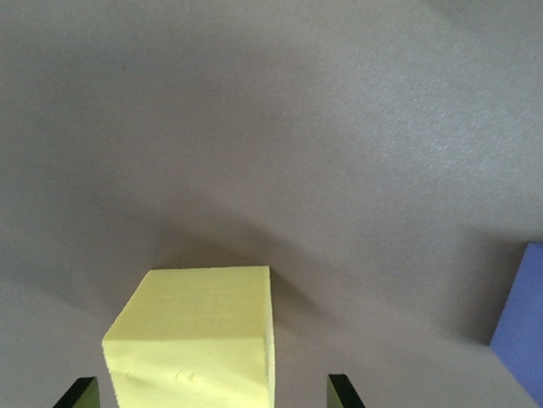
What's the fingertip-to-target distance if the target is the block at x=189, y=347? Reply in plain English.
The distance from the fingertips to the block at x=189, y=347 is 2.9 cm.
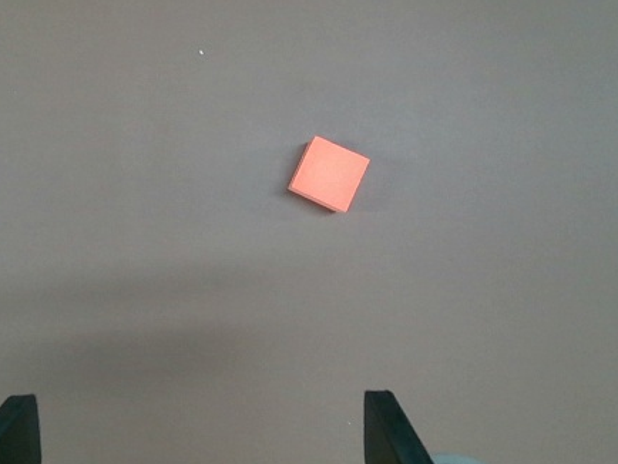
What's the fingertip-to-target distance if the target is the small orange foam cube? Reply in plain English.
The distance from the fingertips to the small orange foam cube is 42.6 cm.
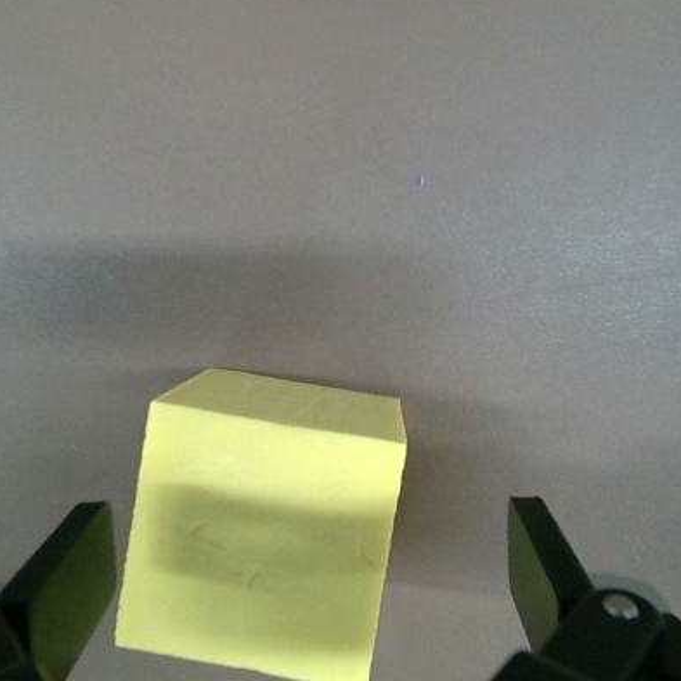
What's the fingertip-to-target distance if the target is the yellow block? Reply in plain English.
The distance from the fingertips to the yellow block is 1.5 cm.
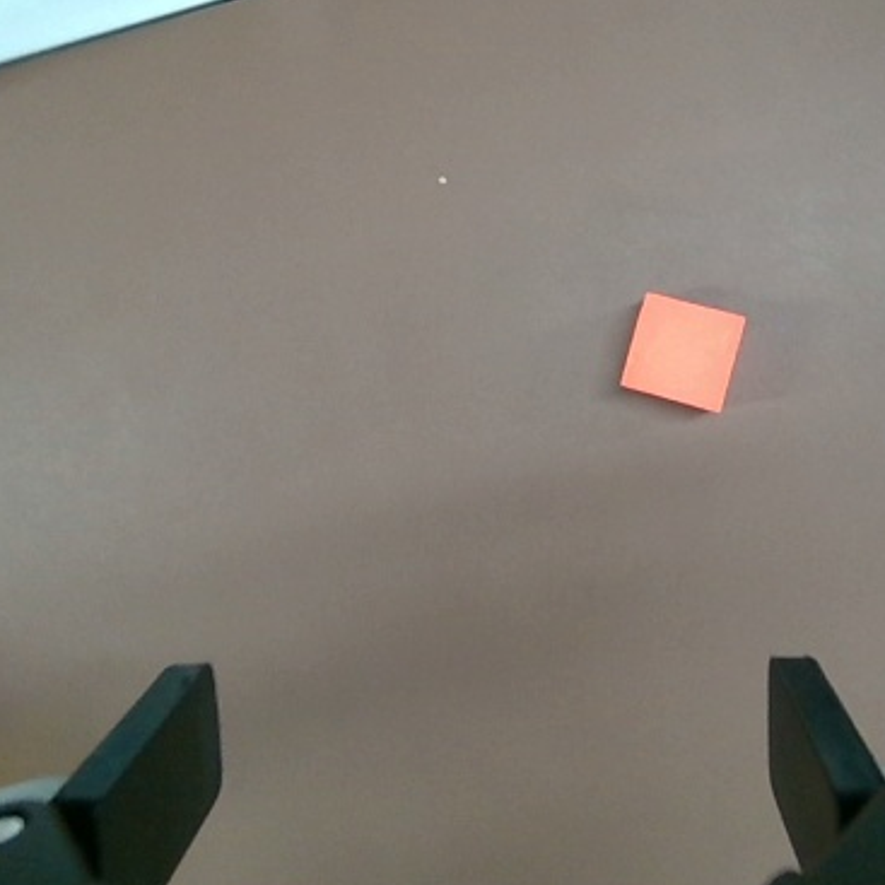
What's the fingertip-to-target distance if the target is the small orange foam cube? Reply in plain English.
The distance from the fingertips to the small orange foam cube is 41.0 cm.
